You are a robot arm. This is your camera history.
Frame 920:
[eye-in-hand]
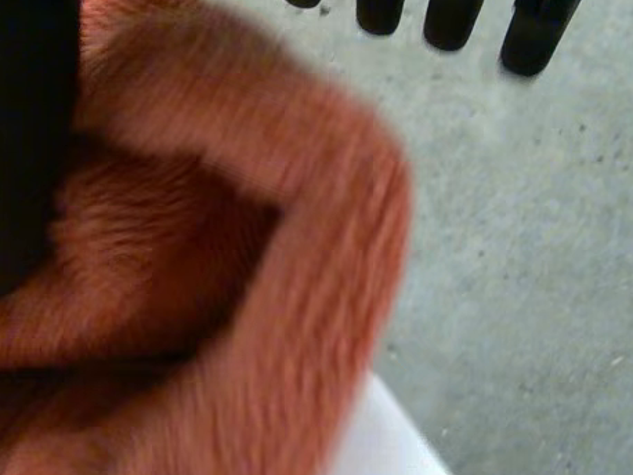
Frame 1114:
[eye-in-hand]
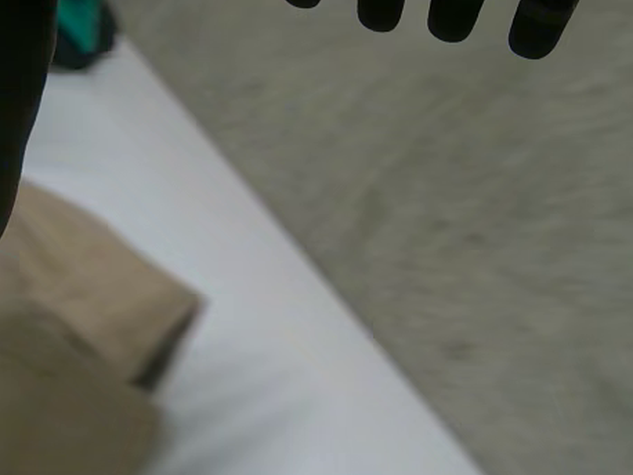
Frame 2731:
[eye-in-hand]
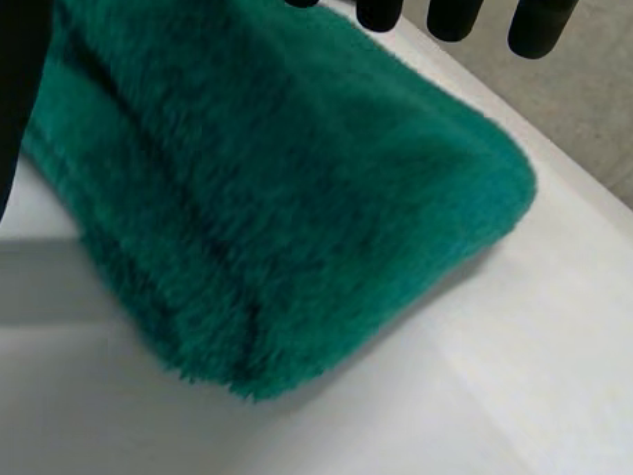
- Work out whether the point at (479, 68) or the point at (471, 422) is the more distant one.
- The point at (479, 68)
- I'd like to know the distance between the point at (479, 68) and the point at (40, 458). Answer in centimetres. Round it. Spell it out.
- Seventy-four centimetres
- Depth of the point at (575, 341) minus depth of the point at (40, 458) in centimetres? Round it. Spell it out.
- Thirteen centimetres
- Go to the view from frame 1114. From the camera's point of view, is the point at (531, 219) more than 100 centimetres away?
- No
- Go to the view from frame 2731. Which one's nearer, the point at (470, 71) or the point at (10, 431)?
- The point at (10, 431)
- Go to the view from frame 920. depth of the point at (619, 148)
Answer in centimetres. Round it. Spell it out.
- Fifty-seven centimetres
